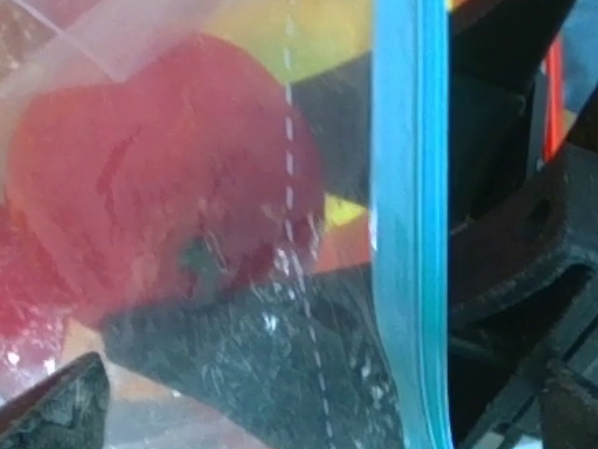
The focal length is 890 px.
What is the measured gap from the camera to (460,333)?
0.16 meters

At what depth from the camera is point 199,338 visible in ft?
0.51

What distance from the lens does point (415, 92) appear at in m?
0.13

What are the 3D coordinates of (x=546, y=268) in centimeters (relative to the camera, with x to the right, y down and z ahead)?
(3.8, 0.7, 13.5)

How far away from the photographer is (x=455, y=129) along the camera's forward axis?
0.769 feet

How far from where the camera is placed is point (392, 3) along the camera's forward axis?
0.13 m

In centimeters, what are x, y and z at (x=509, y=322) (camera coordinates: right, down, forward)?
(3.7, 1.7, 15.3)

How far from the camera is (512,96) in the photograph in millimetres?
229

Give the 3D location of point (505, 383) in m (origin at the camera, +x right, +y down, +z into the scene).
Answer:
(0.036, 0.028, 0.154)

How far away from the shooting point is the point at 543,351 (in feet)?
0.48

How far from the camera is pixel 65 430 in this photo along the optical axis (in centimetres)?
12.4

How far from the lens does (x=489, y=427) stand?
0.16 m
